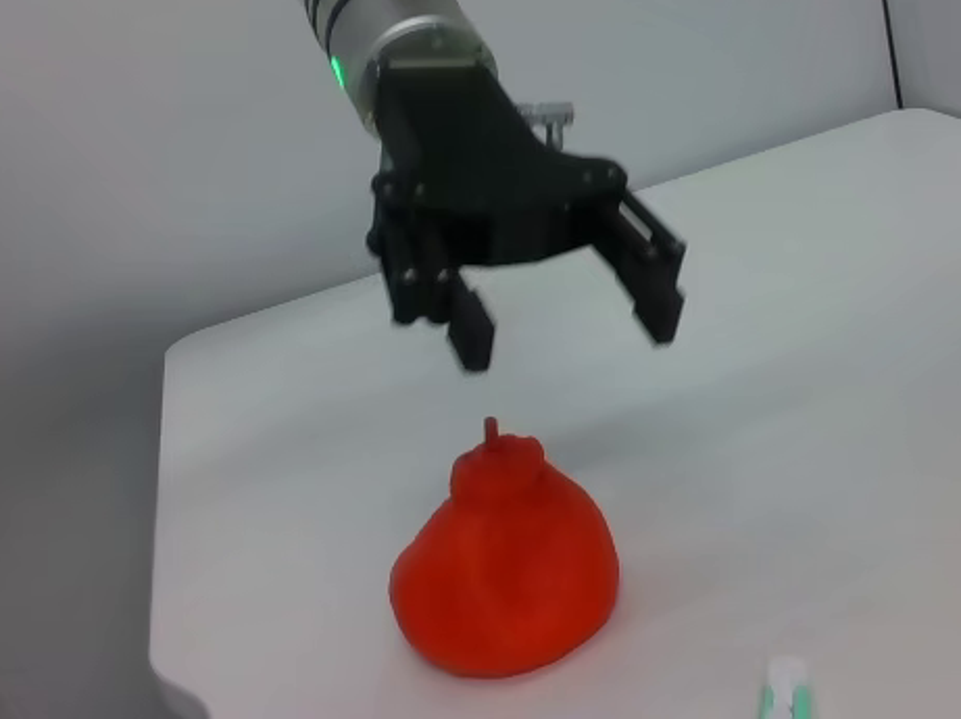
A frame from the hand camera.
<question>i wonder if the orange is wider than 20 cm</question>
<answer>No</answer>
